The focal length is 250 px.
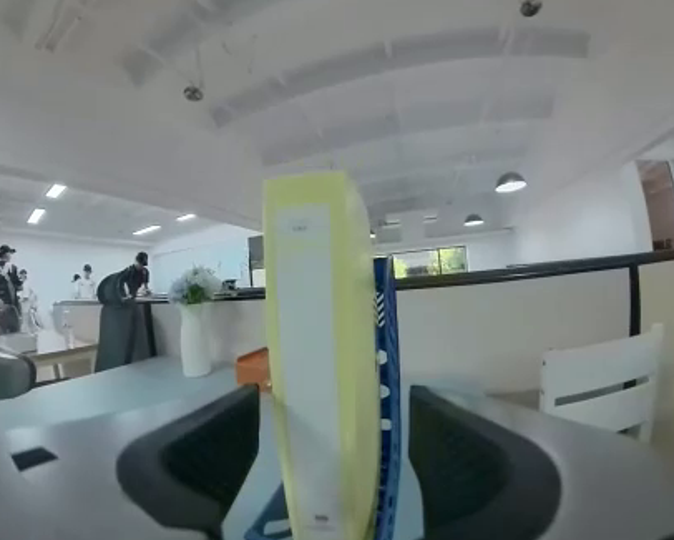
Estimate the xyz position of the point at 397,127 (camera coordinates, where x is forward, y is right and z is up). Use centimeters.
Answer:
(379.0, 102.0, 238.3)

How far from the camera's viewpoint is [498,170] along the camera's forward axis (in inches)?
176.14

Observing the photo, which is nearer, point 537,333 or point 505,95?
point 537,333

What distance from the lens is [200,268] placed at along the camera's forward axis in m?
0.744

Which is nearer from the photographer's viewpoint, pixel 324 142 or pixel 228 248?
pixel 324 142

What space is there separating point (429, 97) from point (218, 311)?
3.904 m

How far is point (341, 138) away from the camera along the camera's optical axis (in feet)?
13.548

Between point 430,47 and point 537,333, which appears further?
point 430,47

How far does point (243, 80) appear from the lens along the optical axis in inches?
98.90

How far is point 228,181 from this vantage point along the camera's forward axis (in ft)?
12.879

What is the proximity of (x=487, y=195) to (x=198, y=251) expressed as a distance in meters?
7.141

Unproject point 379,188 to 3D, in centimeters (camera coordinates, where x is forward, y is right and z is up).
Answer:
(562.3, 98.9, 189.2)

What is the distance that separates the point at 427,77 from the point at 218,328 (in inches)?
147.67

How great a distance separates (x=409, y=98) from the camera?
125.11 inches

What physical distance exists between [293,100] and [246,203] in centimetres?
205.2

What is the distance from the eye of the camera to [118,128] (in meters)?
2.123

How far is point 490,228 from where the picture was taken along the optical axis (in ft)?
17.226
